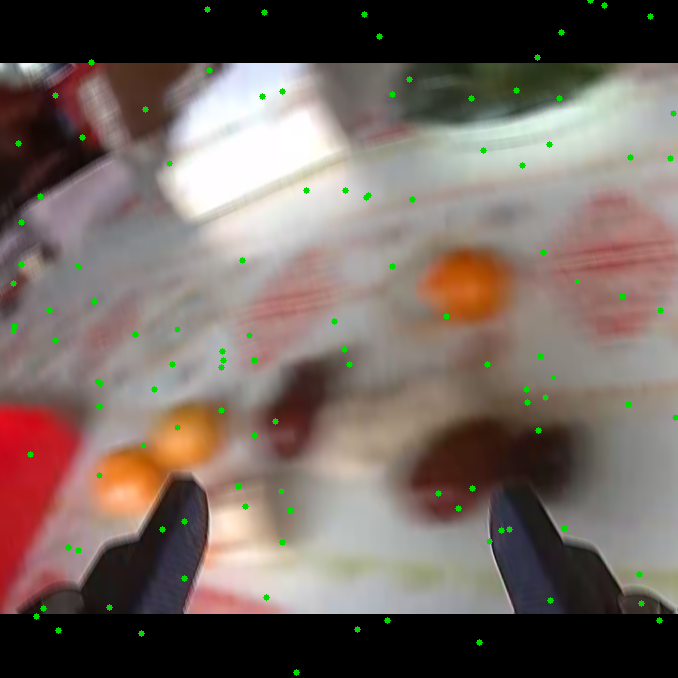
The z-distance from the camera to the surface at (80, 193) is 81.6 cm.
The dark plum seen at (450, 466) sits 18.1 cm from the camera.
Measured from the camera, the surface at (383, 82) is 49.7 cm away.
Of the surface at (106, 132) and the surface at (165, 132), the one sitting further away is the surface at (106, 132).
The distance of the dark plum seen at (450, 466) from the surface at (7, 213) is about 380.8 cm.
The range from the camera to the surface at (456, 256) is 24.1 cm.
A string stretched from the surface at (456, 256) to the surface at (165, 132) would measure 67.3 cm.
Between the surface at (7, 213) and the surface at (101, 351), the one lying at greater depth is the surface at (7, 213).
